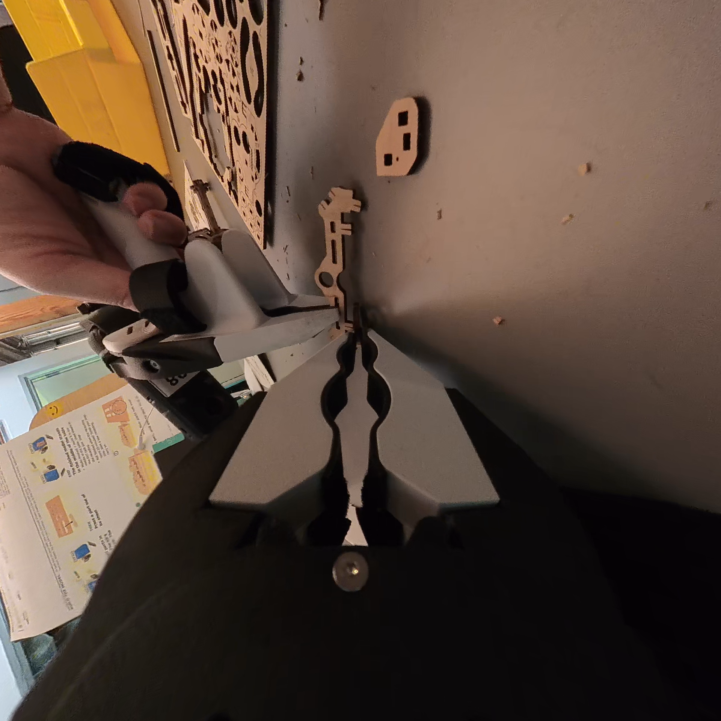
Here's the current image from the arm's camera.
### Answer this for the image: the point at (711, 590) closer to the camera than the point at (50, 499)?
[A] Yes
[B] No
[A]

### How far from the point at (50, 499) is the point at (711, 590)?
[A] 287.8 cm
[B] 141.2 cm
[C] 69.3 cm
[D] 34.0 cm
[C]

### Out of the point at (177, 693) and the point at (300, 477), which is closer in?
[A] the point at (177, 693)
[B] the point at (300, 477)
[A]

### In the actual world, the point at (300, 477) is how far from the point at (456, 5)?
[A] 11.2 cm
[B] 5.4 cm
[A]

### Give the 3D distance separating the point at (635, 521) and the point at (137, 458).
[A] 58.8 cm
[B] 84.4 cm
[A]

